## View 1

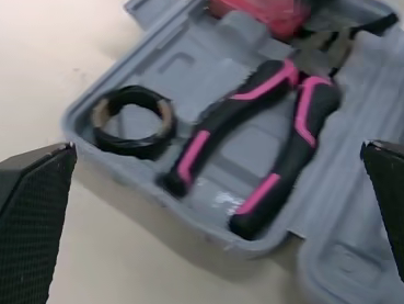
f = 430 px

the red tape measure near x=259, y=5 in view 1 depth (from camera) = 27 centimetres
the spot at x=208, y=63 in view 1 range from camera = 25 centimetres
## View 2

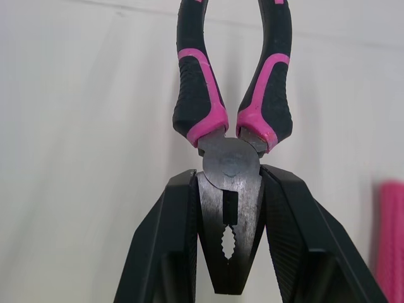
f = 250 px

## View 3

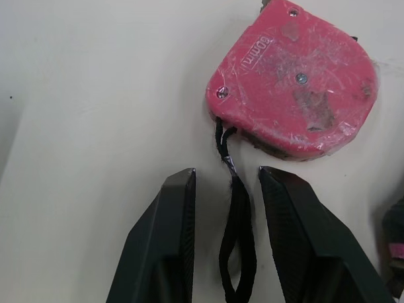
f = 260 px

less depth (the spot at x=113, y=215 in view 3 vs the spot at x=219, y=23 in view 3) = the spot at x=113, y=215 in view 3
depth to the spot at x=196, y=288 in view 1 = 18 centimetres
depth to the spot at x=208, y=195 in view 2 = 8 centimetres
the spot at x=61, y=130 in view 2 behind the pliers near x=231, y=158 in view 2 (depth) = 10 centimetres
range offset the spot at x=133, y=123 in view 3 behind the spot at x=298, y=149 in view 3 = 2 centimetres
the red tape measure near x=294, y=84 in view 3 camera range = 10 centimetres
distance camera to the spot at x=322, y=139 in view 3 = 9 centimetres
